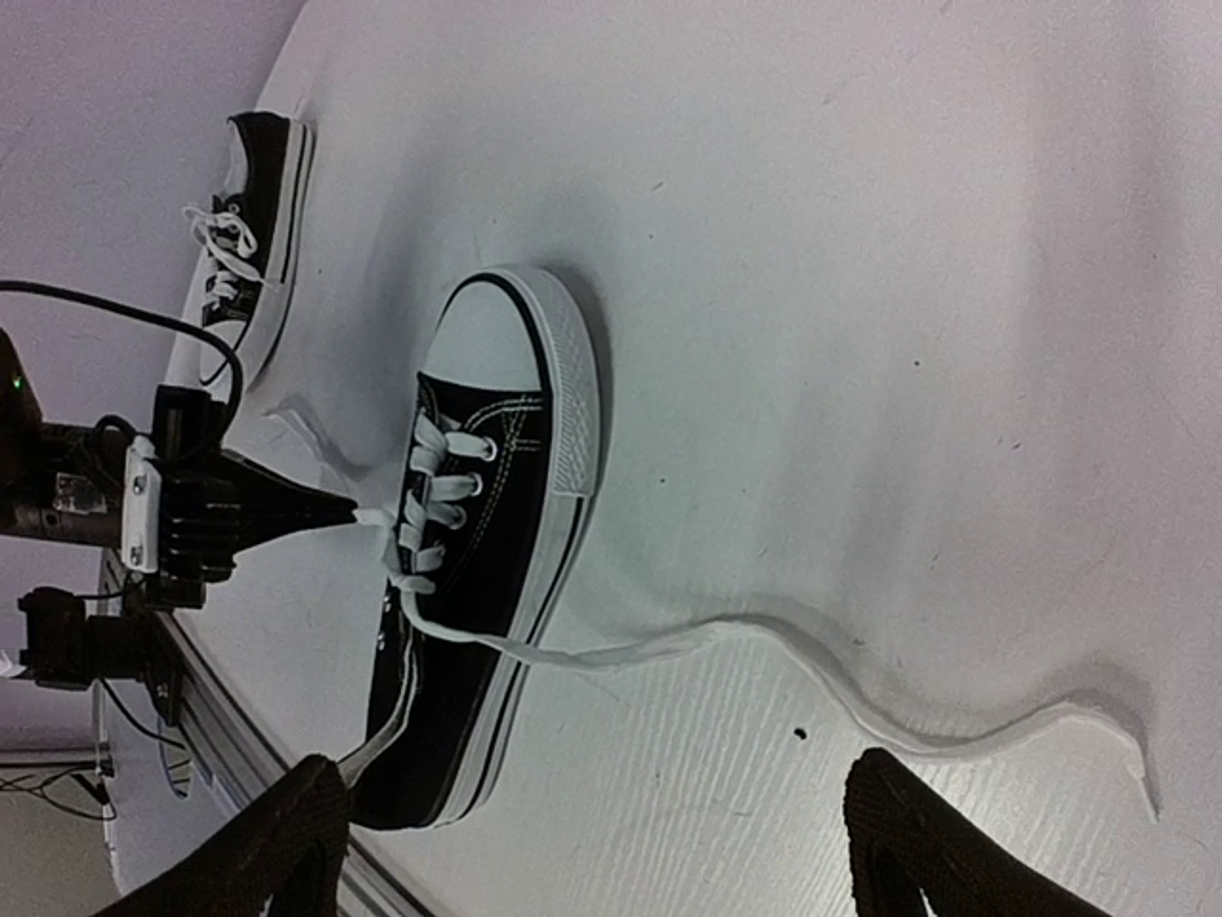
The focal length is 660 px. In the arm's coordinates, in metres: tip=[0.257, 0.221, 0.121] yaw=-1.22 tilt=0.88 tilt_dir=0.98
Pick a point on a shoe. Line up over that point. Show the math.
Shoe: at (503, 463)
Spot straight below the gripper: (827, 687)
Error right in the image ≈ -0.111 m
Error up in the image ≈ 0.081 m
Image right, in the arm's axes = (cos(yaw), sin(yaw)) = (cos(-1.22), sin(-1.22)) = (0.344, -0.939)
Image up, in the arm's axes = (-sin(yaw), cos(yaw)) = (0.939, 0.344)
Move = error right × image right + error up × image up = -0.111 × (0.344, -0.939) + 0.081 × (0.939, 0.344) = (0.038, 0.132) m
New position = tip + move = (0.257, 0.221) + (0.038, 0.132) = (0.295, 0.353) m
Distance to move = √(0.038² + 0.132²) = 0.137 m
Lined up before the move (within 0.02 m)? 0.137 ≥ 0.02, so no
